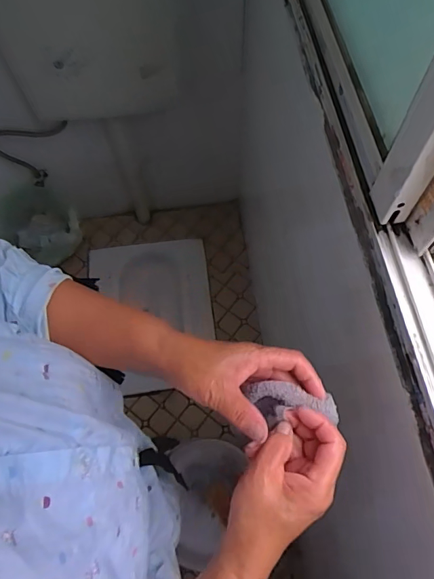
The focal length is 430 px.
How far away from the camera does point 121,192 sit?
5.153 ft

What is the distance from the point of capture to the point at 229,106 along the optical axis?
1211 mm

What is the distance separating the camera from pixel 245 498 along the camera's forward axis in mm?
342

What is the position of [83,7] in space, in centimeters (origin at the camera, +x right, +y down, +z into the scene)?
(-28.1, -59.7, 90.8)

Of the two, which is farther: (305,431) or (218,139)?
(218,139)

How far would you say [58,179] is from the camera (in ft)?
4.76

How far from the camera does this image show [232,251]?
1603 mm

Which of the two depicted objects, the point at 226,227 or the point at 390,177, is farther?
the point at 226,227

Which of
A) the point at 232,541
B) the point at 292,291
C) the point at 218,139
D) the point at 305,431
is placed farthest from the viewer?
the point at 292,291

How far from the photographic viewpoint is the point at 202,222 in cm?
167.0

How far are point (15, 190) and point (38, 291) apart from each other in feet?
3.72

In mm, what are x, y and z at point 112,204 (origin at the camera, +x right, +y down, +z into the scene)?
(-395, -323, 1632)

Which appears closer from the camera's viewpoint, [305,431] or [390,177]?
[305,431]

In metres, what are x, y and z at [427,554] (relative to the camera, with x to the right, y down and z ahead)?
(0.540, 0.680, 1.085)

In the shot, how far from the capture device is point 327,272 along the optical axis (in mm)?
1494

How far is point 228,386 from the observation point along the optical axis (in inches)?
14.57

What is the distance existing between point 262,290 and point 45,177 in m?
0.83

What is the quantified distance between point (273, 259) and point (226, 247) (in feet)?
0.61

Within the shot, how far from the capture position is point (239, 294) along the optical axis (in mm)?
1556

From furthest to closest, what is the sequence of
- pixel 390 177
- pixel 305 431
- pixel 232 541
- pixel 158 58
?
pixel 158 58
pixel 390 177
pixel 305 431
pixel 232 541

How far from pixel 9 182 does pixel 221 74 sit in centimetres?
74.1

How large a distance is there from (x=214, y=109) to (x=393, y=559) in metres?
1.30

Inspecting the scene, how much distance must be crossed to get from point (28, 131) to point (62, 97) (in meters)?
0.17
